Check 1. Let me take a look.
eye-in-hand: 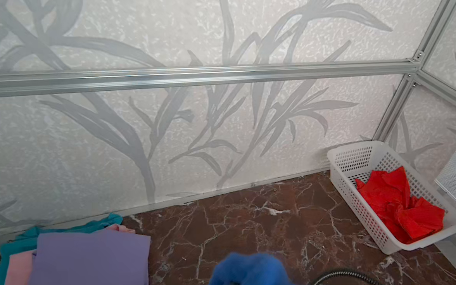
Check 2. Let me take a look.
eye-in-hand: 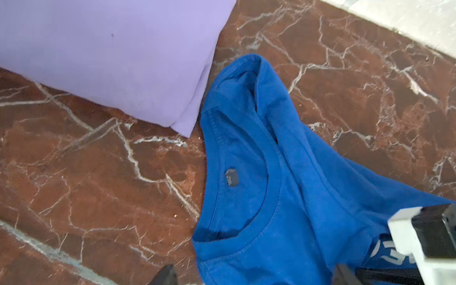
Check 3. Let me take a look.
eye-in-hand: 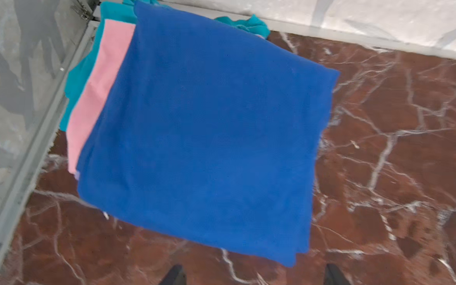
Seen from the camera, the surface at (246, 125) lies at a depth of 27.8cm.
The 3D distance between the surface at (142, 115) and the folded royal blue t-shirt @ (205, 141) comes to 7.0cm.
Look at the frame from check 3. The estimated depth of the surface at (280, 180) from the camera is 27.2cm.
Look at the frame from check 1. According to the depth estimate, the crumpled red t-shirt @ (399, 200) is 78.9cm from the camera.
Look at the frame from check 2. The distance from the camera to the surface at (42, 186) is 26.8cm.
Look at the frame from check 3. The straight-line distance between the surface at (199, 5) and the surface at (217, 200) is 32.6cm.
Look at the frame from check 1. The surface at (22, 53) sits 48.9cm from the camera.
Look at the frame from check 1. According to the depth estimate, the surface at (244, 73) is 61.4cm from the camera.
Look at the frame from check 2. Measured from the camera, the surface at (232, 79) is 32.0cm away.
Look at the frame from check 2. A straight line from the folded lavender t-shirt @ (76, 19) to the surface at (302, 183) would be 27.4cm long.
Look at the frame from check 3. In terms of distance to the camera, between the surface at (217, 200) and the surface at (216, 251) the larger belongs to the surface at (216, 251).
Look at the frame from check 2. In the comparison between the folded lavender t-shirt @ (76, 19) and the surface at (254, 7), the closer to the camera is the folded lavender t-shirt @ (76, 19).
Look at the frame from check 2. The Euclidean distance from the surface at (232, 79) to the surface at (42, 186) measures 21.8cm.
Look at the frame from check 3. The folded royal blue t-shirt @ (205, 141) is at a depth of 27.6cm.
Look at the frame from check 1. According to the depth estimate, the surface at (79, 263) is 58.9cm from the camera.
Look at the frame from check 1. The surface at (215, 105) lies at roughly 67.3cm from the camera.
